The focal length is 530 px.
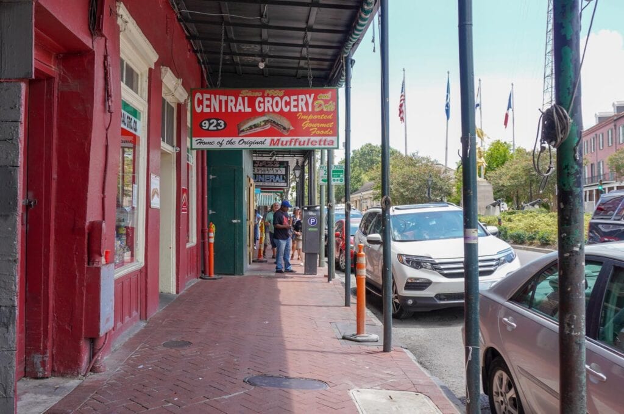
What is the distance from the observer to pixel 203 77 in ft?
39.5

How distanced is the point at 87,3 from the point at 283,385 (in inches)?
154

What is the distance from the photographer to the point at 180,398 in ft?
14.5

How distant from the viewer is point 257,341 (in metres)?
6.45

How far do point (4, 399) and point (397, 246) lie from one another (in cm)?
631

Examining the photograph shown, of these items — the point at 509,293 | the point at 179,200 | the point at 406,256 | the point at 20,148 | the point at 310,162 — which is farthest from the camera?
the point at 310,162

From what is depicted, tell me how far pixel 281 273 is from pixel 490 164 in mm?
63334

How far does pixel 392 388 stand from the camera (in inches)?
195

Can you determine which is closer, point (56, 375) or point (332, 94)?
point (56, 375)

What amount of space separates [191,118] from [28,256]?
17.2ft

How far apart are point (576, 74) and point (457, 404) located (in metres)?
3.25

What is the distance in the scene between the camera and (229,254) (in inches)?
505

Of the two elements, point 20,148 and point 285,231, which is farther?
point 285,231

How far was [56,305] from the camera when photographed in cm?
480

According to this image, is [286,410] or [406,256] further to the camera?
[406,256]

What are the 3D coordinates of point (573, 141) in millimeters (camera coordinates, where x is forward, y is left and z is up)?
(2410, -1184, 298)

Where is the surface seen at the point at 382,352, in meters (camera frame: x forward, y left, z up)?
(6.20, -0.82, -1.70)

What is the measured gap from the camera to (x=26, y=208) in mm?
4641

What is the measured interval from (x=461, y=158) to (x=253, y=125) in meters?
6.28

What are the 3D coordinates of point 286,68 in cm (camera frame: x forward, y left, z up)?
(1245, 59, 324)

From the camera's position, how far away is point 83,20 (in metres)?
4.70

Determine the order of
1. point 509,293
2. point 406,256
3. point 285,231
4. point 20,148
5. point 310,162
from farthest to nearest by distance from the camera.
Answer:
1. point 310,162
2. point 285,231
3. point 406,256
4. point 509,293
5. point 20,148

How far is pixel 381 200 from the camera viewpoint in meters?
6.24
